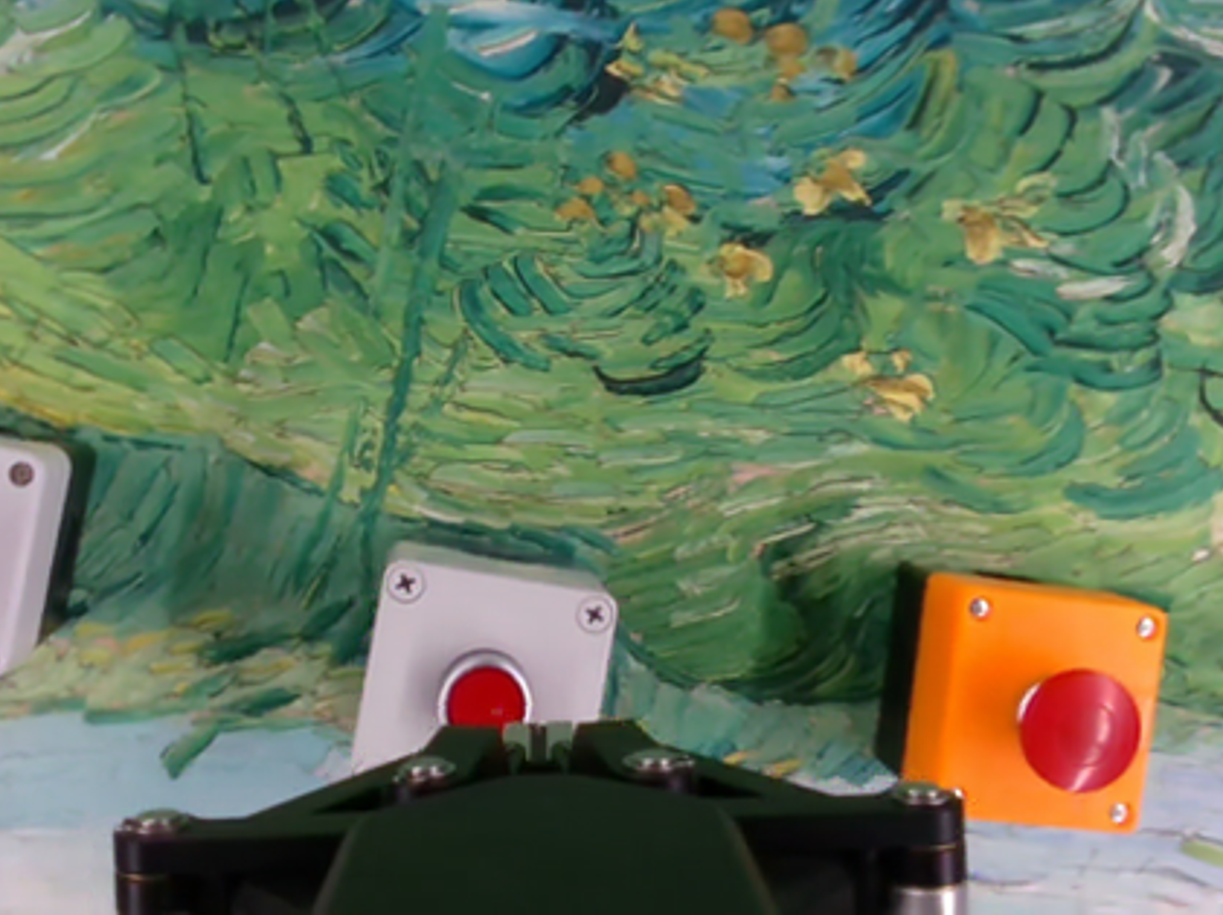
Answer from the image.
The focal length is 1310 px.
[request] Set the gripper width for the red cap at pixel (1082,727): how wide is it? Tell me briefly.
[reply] 3.8 cm wide.
